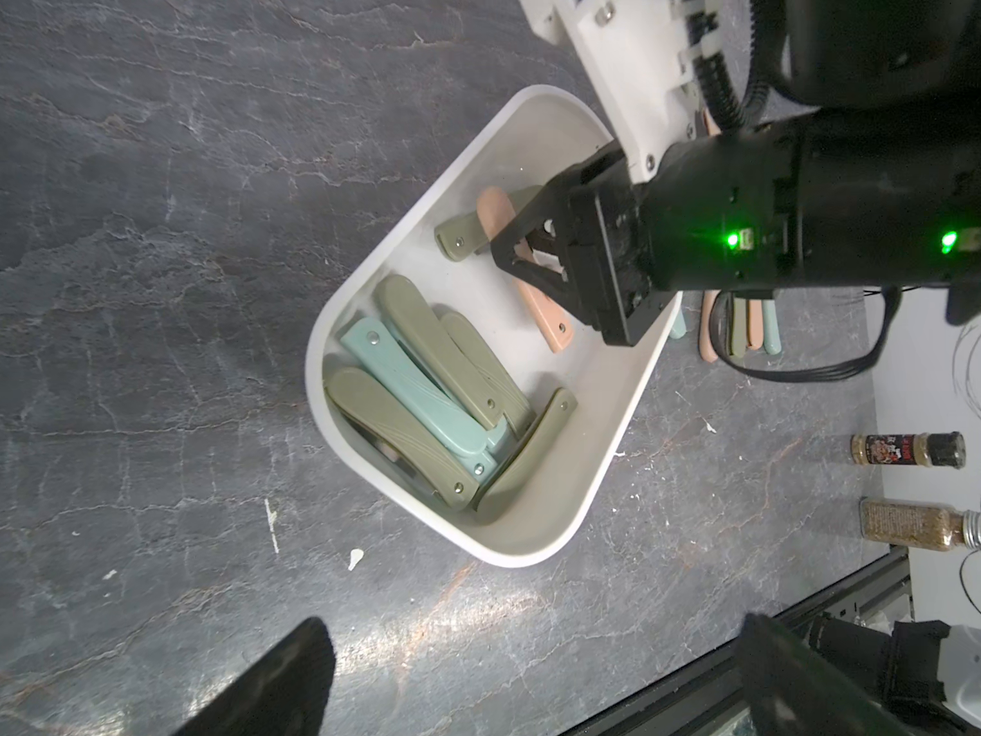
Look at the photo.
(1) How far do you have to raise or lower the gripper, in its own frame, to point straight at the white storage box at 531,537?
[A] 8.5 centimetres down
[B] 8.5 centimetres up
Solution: [A] 8.5 centimetres down
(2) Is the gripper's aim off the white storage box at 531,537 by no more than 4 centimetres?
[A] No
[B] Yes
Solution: [A] No
